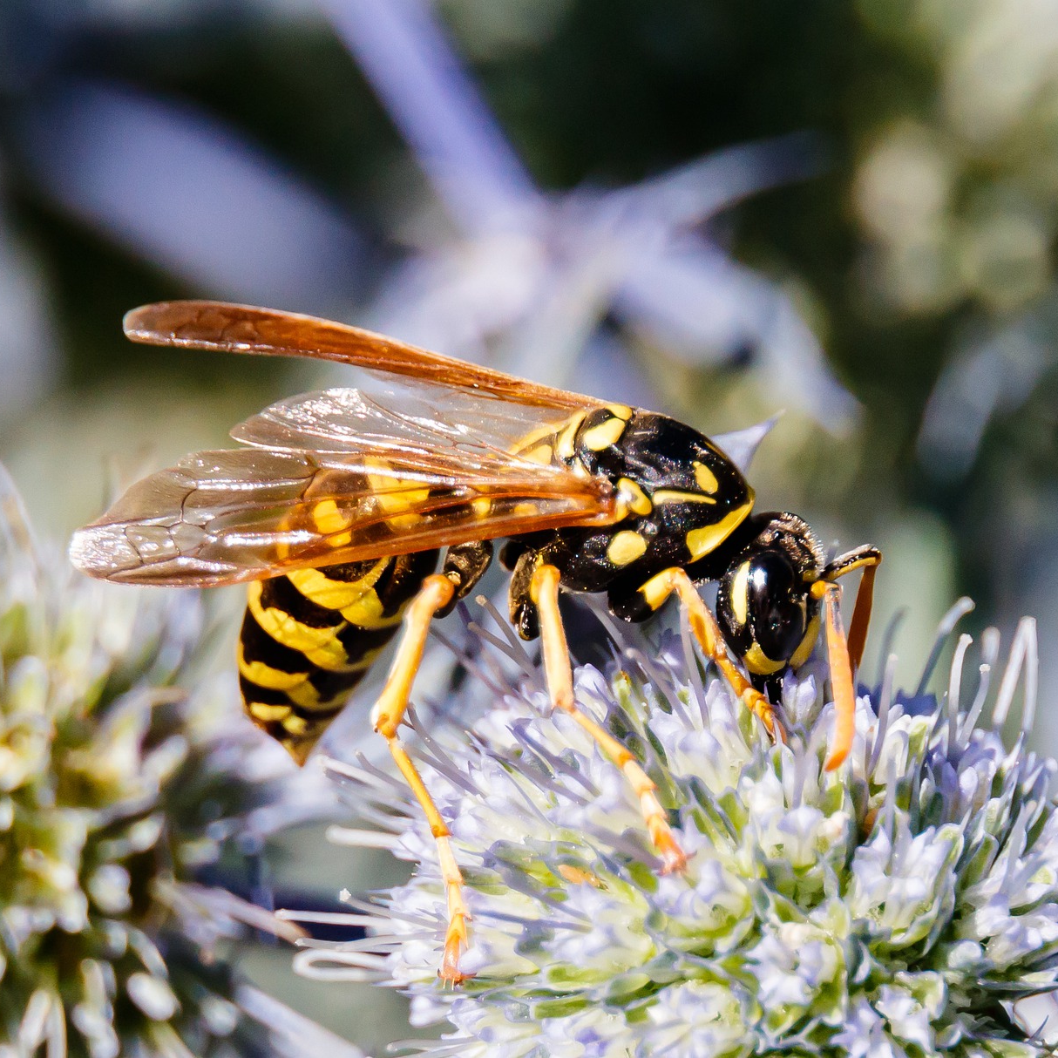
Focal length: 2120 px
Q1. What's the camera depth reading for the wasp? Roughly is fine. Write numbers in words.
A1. Two inches.

